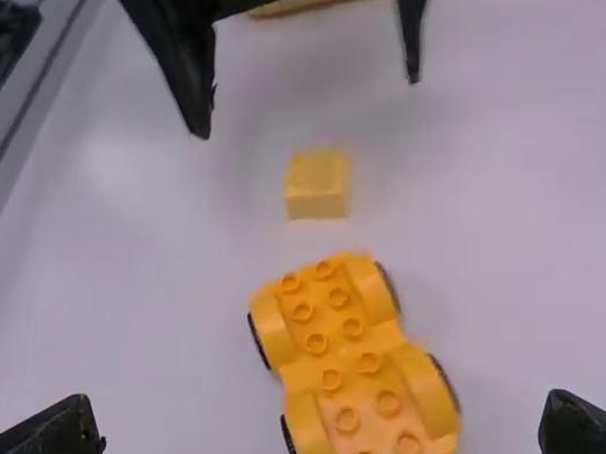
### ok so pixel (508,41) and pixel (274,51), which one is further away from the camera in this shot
pixel (274,51)

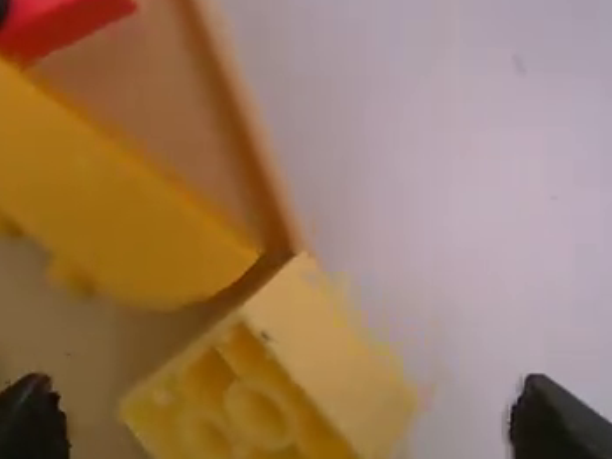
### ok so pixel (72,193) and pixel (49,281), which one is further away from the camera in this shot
pixel (49,281)

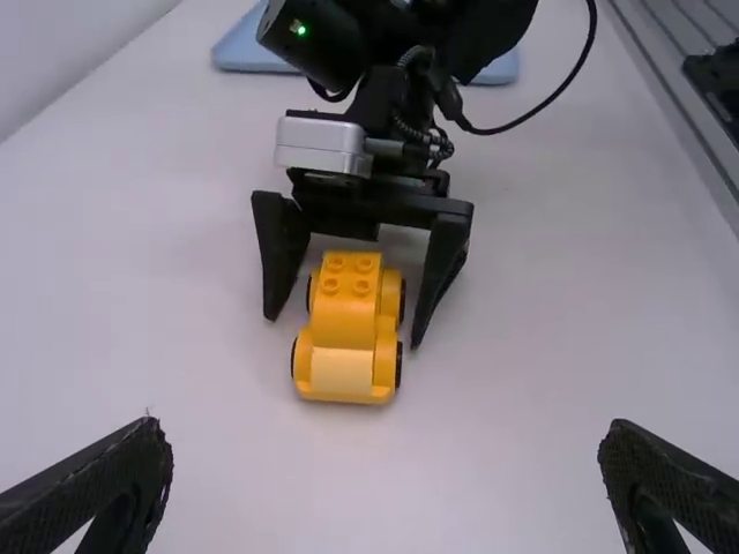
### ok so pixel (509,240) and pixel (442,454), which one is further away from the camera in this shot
pixel (509,240)

